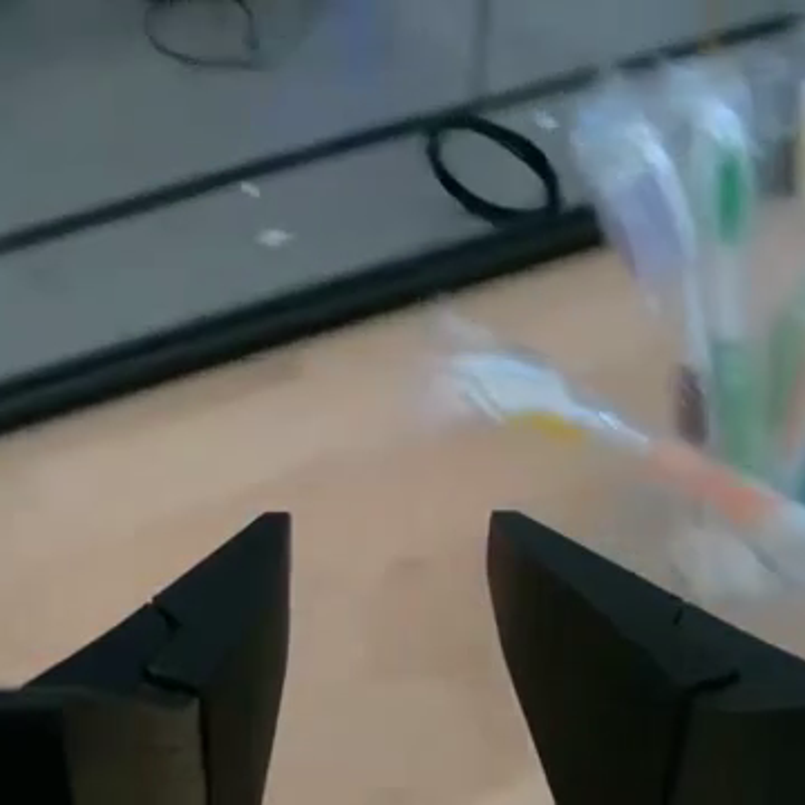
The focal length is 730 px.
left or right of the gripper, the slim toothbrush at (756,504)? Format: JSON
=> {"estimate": "right"}
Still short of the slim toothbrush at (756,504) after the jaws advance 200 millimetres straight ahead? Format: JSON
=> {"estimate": false}
